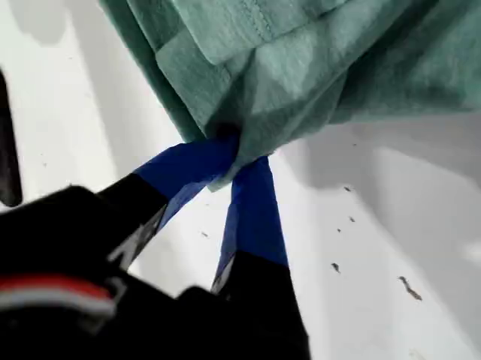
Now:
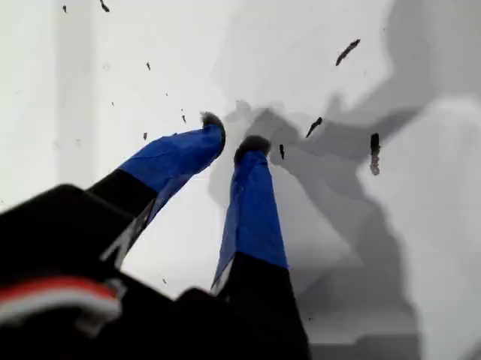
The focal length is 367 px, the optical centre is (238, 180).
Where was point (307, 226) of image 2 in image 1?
out of view
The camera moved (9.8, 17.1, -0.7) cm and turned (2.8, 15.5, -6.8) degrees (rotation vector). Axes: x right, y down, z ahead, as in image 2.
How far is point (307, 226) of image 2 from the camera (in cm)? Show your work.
Match in image 1: out of view, so can't triangulate
Depth by eye: about 16.2 cm
